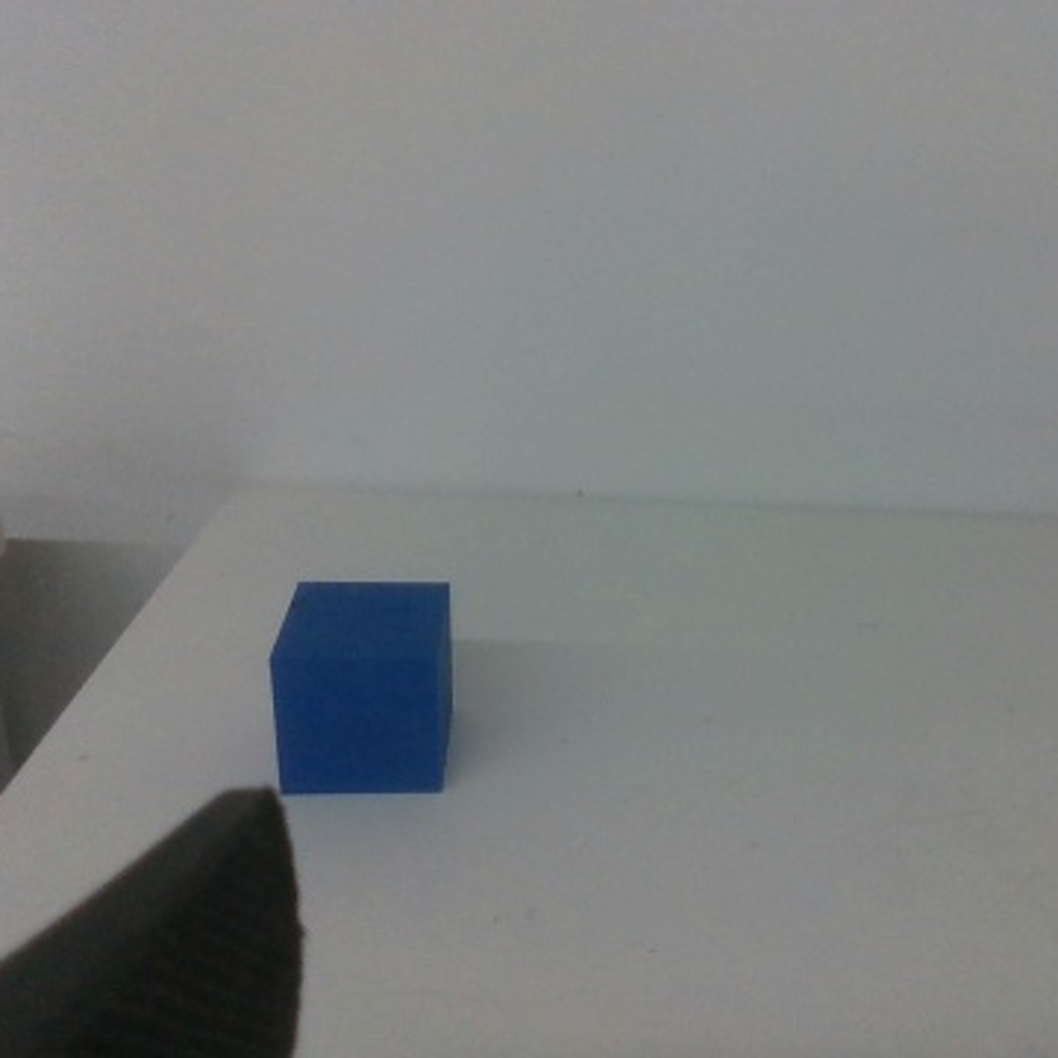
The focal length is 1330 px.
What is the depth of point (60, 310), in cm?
62.9
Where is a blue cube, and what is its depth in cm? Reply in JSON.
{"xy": [362, 645], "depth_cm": 42.0}
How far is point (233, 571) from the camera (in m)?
0.59
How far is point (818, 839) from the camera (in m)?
0.43
